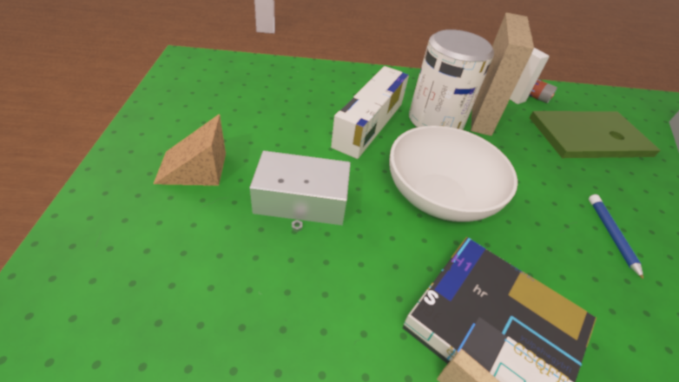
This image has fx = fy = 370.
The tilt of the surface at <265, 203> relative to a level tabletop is 90 deg.
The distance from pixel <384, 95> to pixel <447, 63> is 0.08 meters.
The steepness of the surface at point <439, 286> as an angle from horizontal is 0 deg.
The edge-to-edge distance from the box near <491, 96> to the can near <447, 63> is 0.01 meters.
